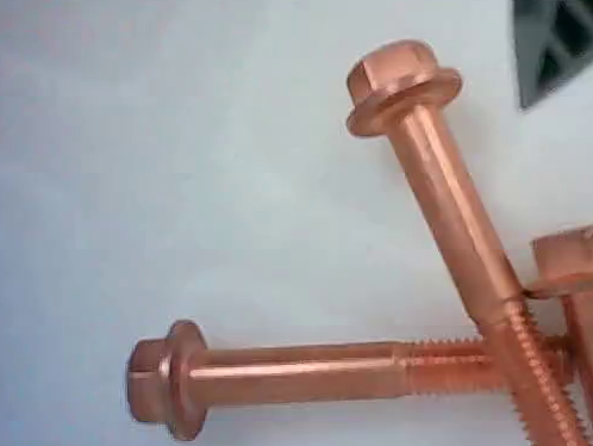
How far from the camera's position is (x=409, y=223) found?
0.212 m

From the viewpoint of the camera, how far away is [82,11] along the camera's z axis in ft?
0.677

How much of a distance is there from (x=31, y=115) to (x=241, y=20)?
86mm

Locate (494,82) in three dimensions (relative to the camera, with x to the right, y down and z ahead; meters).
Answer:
(0.079, -0.056, 0.210)

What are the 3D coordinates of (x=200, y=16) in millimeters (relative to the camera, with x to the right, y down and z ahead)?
(-37, -80, 210)

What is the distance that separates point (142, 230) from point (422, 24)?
13.6 cm

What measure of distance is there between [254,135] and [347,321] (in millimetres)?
81

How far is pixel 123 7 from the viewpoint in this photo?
208 millimetres

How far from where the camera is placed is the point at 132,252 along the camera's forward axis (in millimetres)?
208

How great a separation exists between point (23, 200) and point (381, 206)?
0.134 meters

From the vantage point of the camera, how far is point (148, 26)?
208mm

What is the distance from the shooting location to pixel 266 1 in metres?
0.211

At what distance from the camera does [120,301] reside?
0.207 meters

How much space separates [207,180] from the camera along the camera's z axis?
0.687ft

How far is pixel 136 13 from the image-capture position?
0.208m

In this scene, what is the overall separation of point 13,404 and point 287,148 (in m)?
0.137

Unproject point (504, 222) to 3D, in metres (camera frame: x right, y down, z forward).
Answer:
(0.083, 0.000, 0.211)

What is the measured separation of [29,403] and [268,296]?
9.4 cm
